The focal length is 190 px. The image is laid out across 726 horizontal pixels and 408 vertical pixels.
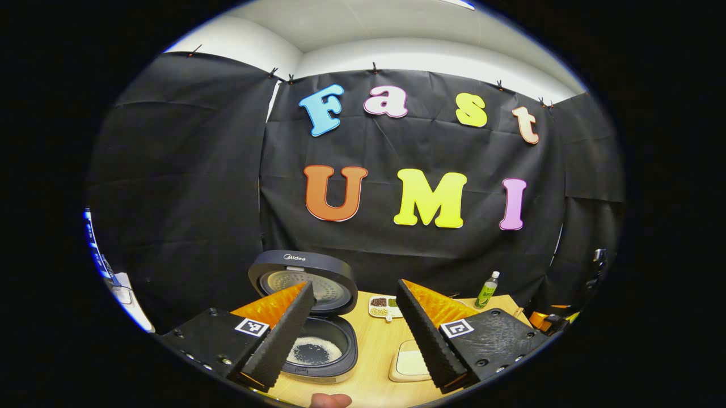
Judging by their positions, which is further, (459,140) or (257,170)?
(257,170)

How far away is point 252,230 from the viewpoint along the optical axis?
837 millimetres

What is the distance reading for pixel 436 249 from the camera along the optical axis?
2.581ft

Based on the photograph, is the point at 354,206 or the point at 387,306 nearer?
the point at 387,306

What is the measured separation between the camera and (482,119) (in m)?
0.690

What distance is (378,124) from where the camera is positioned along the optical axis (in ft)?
2.602

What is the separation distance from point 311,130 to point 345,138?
200mm

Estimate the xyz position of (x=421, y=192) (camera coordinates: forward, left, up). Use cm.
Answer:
(78.6, -27.4, 6.3)

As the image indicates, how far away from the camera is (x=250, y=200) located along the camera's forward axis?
0.823 m

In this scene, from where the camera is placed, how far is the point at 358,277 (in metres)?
0.816

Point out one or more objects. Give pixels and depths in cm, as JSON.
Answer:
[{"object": "rice cooker", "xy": [318, 318], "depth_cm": 36.8}]

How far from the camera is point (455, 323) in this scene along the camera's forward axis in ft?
0.209

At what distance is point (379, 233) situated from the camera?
32.19 inches

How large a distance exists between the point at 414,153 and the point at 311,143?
514mm

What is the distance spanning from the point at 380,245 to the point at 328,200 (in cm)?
34.3

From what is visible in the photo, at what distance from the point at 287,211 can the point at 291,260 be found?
2.204ft

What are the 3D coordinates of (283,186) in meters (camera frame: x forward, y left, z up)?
(0.868, 0.398, 0.112)
